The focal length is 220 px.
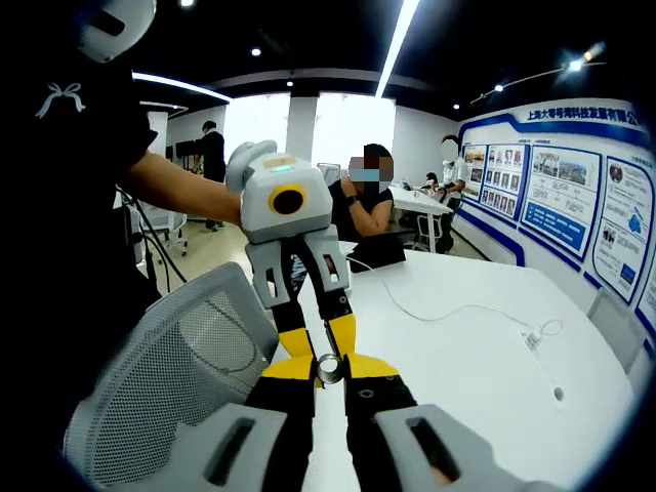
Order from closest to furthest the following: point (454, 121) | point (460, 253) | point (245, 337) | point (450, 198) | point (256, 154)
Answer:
1. point (256, 154)
2. point (245, 337)
3. point (450, 198)
4. point (460, 253)
5. point (454, 121)

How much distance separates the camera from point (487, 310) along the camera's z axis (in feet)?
1.55

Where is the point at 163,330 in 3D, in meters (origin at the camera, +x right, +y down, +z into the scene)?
(-0.206, 0.094, 0.194)

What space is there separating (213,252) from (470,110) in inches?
196.32

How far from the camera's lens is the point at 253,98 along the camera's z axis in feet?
12.66

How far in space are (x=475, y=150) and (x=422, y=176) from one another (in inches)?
53.17

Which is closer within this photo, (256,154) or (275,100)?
(256,154)

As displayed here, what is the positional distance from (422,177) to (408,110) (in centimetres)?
154.6

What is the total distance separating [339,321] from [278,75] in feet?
15.16

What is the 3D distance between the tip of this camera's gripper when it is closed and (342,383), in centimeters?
21.6

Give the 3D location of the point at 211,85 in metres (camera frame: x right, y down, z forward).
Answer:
(-2.637, -3.701, 3.108)

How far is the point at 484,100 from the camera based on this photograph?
2292 mm

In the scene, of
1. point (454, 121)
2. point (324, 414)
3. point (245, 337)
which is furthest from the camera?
point (454, 121)

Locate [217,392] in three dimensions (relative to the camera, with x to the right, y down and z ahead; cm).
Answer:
(-16.9, 20.5, 24.0)

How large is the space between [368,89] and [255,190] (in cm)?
486.6

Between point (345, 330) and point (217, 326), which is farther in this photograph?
point (217, 326)

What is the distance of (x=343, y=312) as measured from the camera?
164mm

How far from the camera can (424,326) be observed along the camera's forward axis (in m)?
0.42

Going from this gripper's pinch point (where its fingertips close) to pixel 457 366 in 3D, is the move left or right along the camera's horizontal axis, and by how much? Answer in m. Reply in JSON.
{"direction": "right", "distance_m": 0.230}

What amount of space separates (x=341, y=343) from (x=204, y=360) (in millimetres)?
220

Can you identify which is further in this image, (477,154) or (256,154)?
(477,154)

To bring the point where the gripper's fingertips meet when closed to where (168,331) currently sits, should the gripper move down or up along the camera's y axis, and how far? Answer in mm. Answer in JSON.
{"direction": "down", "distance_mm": 35}

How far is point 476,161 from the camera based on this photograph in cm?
305.5

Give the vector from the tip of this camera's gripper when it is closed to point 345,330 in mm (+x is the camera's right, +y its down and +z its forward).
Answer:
(7, -3, 34)

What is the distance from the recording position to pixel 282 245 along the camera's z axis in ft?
0.61

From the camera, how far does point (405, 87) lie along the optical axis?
127.50 inches

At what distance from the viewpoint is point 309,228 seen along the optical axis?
18.5 centimetres
